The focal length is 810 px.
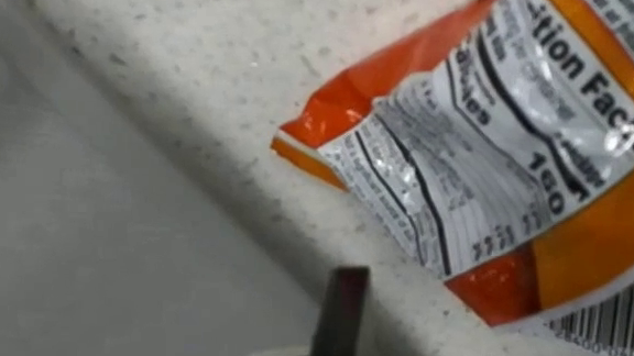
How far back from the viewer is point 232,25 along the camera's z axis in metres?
0.192

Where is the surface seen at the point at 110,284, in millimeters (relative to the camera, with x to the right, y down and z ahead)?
(-55, 29, 230)

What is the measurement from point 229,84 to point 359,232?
0.167ft

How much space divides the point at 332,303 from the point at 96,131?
0.298 ft

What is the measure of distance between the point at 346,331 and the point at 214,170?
8.9cm

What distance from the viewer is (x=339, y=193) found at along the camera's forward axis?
209 mm

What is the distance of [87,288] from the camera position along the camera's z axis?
0.762ft

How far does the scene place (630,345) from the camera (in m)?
0.164

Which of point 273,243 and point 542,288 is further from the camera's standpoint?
point 273,243

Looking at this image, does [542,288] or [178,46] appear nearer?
[542,288]

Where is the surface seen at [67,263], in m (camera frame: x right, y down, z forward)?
(-0.066, 0.023, 0.228)

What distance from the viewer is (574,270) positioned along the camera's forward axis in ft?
0.503

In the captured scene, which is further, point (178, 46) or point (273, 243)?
point (273, 243)

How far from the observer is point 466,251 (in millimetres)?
162

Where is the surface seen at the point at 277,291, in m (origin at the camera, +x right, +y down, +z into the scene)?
(-0.010, 0.031, 0.224)

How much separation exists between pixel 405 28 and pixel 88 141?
3.23 inches

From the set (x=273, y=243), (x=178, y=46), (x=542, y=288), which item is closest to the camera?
(x=542, y=288)

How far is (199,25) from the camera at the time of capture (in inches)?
7.61

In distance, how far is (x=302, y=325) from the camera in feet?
0.754

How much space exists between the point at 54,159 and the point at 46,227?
0.022 meters

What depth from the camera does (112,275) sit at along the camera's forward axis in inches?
9.01

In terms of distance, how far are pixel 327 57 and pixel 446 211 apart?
5.2cm

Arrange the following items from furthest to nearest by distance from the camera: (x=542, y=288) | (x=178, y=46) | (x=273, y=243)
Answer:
(x=273, y=243)
(x=178, y=46)
(x=542, y=288)
